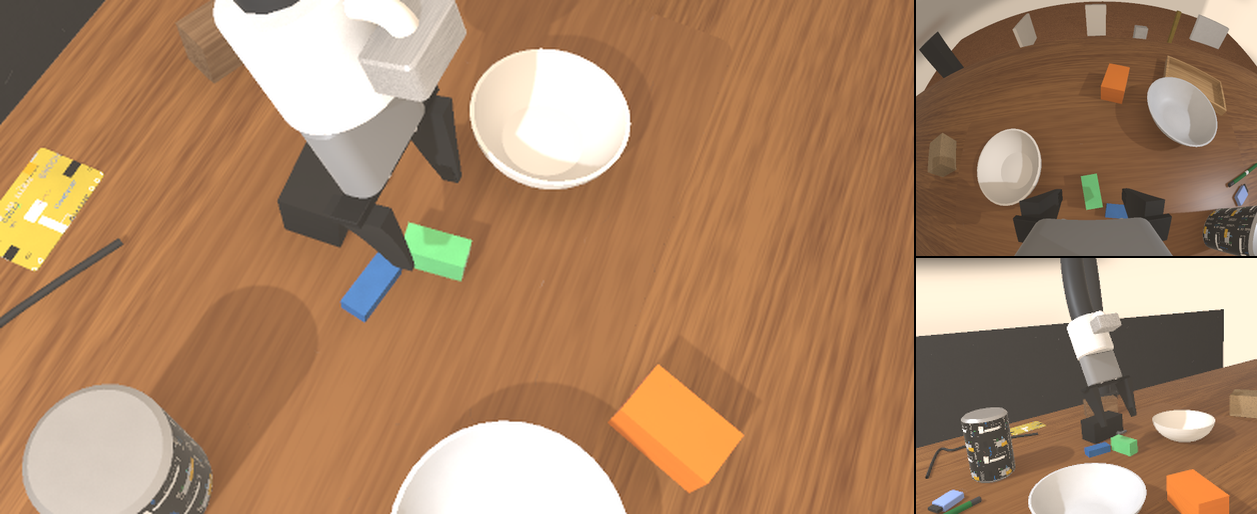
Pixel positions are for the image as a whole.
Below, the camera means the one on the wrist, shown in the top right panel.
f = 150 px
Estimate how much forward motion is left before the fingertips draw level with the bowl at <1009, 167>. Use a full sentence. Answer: The forward offset of the bowl at <1009, 167> from the gripper's fingertips along the tool axis is 7.2 cm.
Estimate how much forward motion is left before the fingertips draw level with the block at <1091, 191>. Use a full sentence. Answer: The forward offset of the block at <1091, 191> from the gripper's fingertips along the tool axis is 3.3 cm.
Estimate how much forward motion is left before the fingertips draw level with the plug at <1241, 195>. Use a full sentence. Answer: The forward offset of the plug at <1241, 195> from the gripper's fingertips along the tool axis is 1.9 cm.
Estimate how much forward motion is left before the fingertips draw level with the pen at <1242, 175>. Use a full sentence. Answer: The forward offset of the pen at <1242, 175> from the gripper's fingertips along the tool axis is 3.5 cm.
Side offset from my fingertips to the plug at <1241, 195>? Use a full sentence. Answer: I need to move sideways to line up with the plug at <1241, 195>, and the move is 29.4 cm to the right.
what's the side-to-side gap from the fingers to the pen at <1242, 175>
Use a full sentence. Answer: The lateral shift required before the jaws line up with the pen at <1242, 175> is 31.1 cm to the right.
